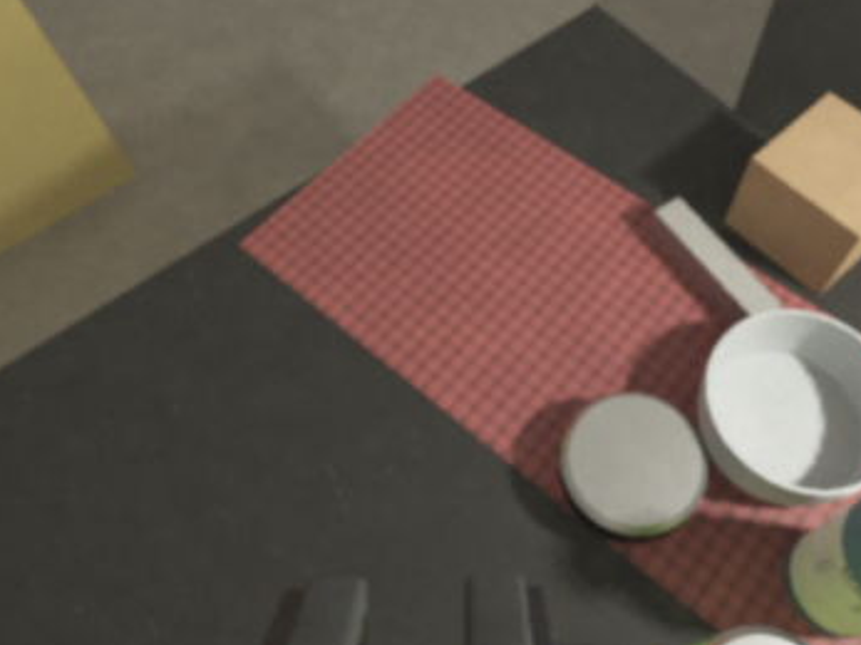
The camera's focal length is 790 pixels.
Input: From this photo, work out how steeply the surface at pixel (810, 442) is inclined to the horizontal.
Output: About 0°
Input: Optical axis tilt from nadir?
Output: About 27°
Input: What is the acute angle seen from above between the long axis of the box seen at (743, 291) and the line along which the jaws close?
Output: About 58°
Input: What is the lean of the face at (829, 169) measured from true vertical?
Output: About 90°
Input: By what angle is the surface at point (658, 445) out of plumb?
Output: About 90°
